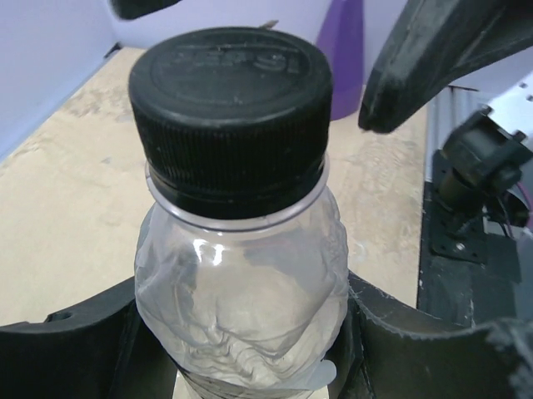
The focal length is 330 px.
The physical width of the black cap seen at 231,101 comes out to 3.3 centimeters.
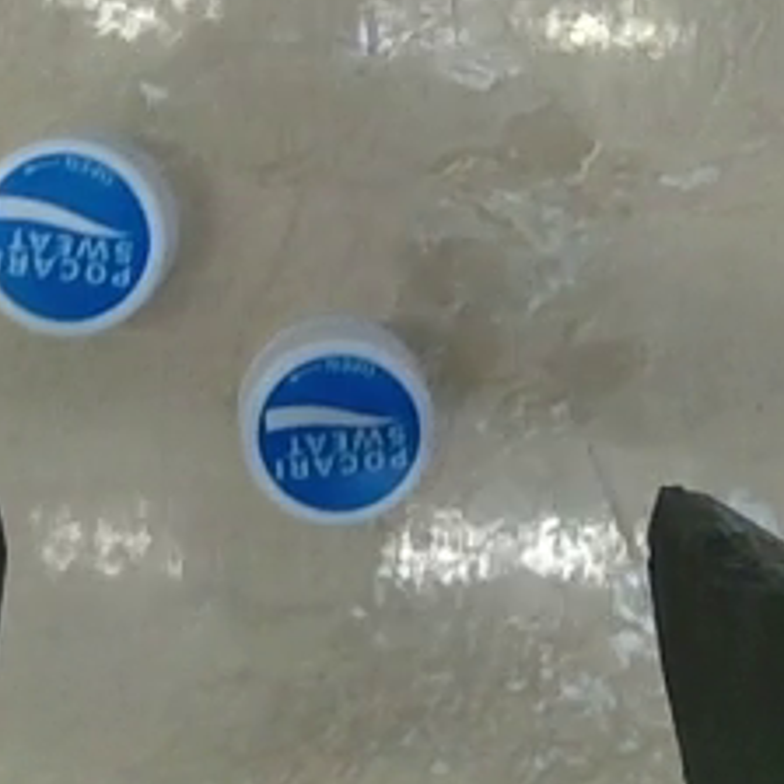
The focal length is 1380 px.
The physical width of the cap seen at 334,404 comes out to 2.9 centimeters.
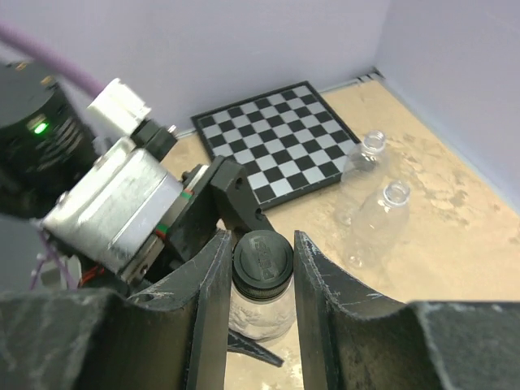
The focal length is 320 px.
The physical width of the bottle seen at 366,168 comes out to 6.0 centimeters.
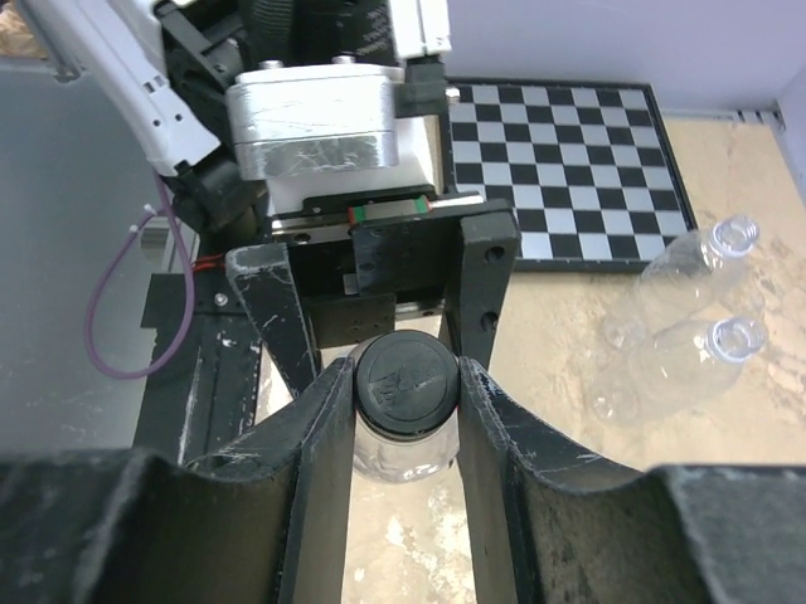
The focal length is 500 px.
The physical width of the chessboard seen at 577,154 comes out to 31.1 centimeters.
